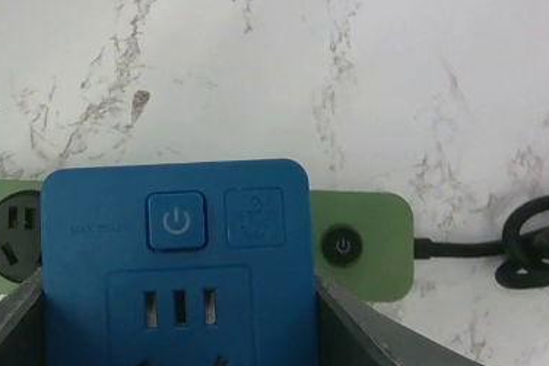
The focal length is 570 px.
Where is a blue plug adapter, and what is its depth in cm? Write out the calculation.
Position in the image: (180, 266)
Endpoints: (46, 307), (314, 294)
Apparent span = sqrt((314 - 46)**2 + (307 - 294)**2) = 268 px
Physical span ~ 5.7 cm
Depth = focal length * physical span / apparent span = 570 * 5.7 / 268 = 12.1 cm
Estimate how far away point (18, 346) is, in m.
0.110
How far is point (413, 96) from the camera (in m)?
0.271
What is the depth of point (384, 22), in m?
0.274
